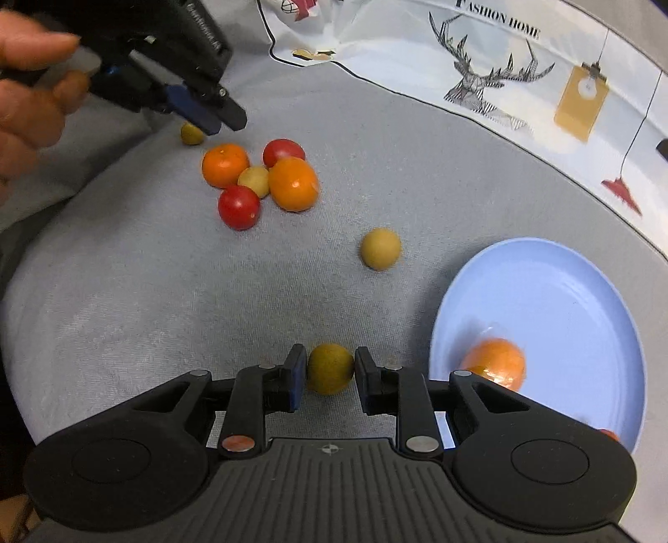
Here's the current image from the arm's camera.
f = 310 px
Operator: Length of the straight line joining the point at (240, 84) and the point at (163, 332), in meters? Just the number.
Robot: 0.324
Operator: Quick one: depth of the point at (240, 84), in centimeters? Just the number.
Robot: 33.2
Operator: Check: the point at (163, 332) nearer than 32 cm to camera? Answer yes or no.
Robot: Yes.
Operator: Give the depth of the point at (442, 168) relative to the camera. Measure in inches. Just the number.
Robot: 10.2
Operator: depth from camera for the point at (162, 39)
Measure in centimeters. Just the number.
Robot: 10.6
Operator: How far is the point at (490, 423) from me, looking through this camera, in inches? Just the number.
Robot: 2.4
